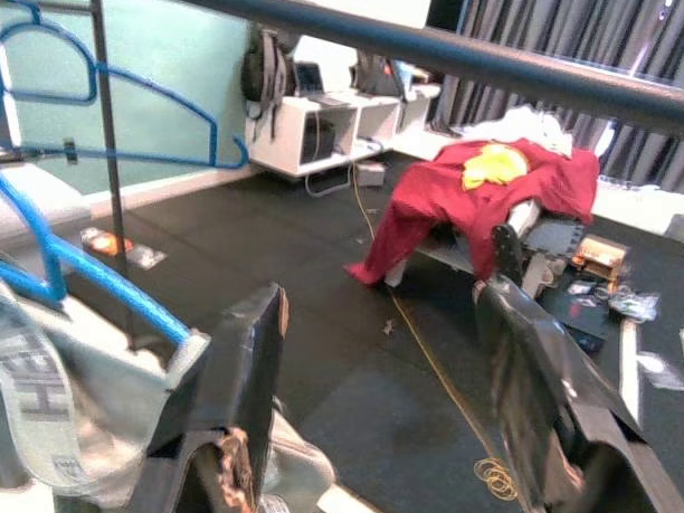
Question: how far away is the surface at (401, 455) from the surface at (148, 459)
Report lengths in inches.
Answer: About 42.0 inches

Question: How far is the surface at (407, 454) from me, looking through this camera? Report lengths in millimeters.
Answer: About 1032 millimeters

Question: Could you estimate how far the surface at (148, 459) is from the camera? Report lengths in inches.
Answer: About 2.6 inches

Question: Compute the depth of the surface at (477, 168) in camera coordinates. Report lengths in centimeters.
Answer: About 139.1 centimeters

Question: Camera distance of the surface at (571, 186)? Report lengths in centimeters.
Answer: About 141.0 centimeters

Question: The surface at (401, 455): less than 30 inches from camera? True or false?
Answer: False

